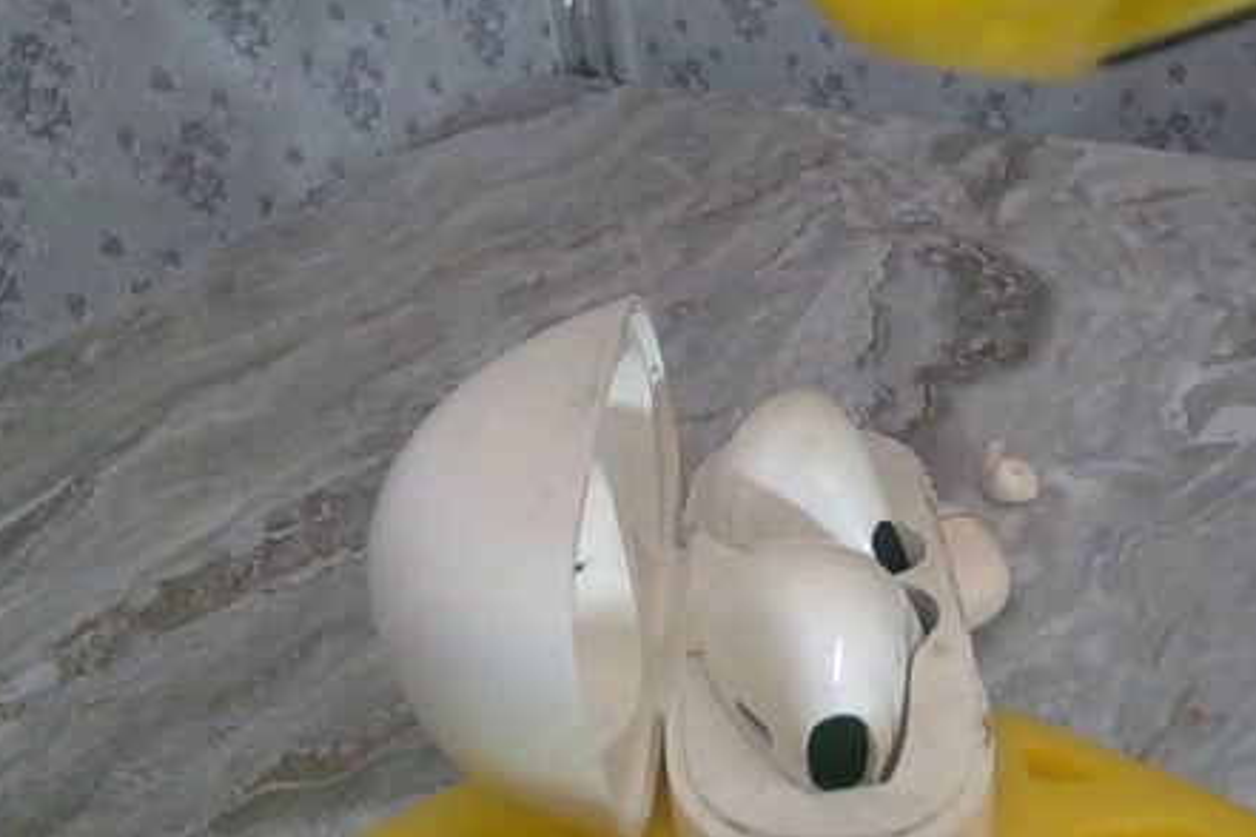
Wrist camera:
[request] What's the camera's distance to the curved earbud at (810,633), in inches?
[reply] 2.5
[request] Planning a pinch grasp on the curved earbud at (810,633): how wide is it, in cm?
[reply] 1.3
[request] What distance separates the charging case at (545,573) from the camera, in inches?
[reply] 2.3
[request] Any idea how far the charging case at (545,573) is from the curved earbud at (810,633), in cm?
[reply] 1.5
